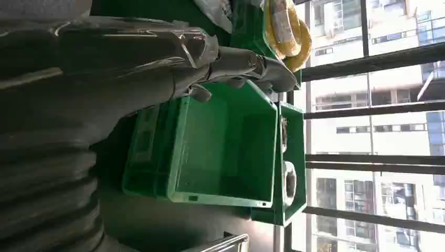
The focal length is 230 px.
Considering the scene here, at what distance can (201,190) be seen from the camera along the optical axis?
0.56 meters

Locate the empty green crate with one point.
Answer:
(226, 147)

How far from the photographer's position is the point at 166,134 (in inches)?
13.83
